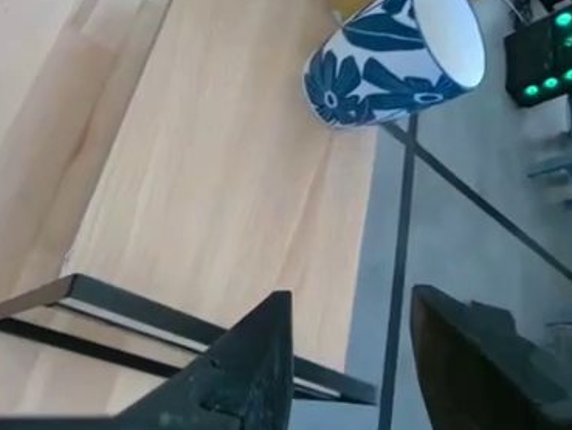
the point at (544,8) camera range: 3716 millimeters.
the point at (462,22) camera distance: 332 millimeters.
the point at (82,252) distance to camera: 247 millimeters.
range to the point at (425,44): 296 millimeters.
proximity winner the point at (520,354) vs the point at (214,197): The point at (520,354).
